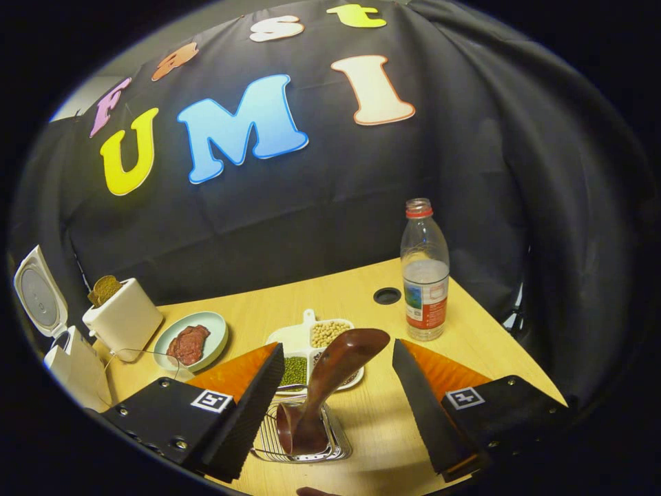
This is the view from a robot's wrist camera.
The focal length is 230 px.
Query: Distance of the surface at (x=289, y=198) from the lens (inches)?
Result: The picture puts the surface at (x=289, y=198) at a depth of 20.8 in.
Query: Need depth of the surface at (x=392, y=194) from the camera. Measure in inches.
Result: The surface at (x=392, y=194) is at a depth of 20.9 in.
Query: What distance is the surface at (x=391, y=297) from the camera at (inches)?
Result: In camera coordinates, the surface at (x=391, y=297) has a depth of 15.6 in.
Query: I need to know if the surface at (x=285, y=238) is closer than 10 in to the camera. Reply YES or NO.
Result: NO
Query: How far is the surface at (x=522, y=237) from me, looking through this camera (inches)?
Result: The scene depth at the surface at (x=522, y=237) is 17.8 in.
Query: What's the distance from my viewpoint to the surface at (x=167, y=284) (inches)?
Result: The surface at (x=167, y=284) is at a depth of 22.8 in.
